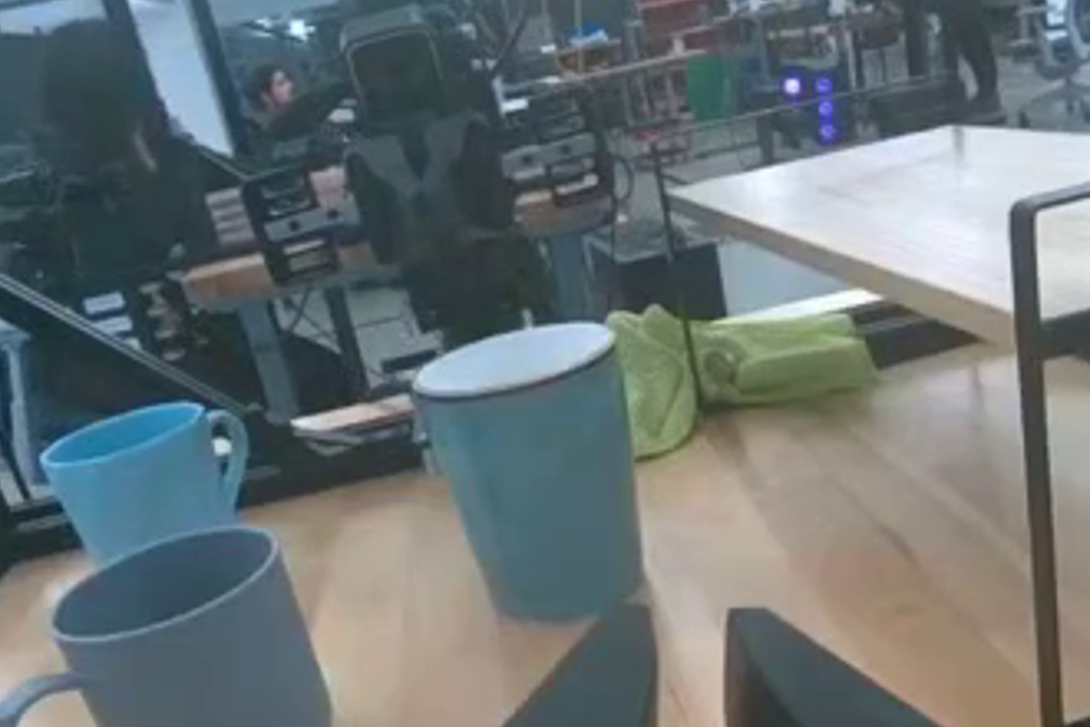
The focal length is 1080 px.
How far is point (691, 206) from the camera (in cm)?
61.0
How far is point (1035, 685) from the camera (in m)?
0.384
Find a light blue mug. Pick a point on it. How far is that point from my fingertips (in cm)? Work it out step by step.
Where the fingertips would meet: pixel (708, 668), depth ≈ 10.9 cm
Light blue mug: pixel (140, 484), depth ≈ 56.0 cm
Ahead = object depth − fingertip depth = 56.0 − 10.9 = 45.1 cm
Right of the fingertips ≈ -25.4 cm
Down from the fingertips ≈ -1.9 cm
Distance = √(ahead² + right² + down²) = √(45.1² + (-25.4)² + (-1.9)²) = 51.8 cm
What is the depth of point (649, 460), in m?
0.662
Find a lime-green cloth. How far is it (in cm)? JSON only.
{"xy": [764, 358], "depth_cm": 70.5}
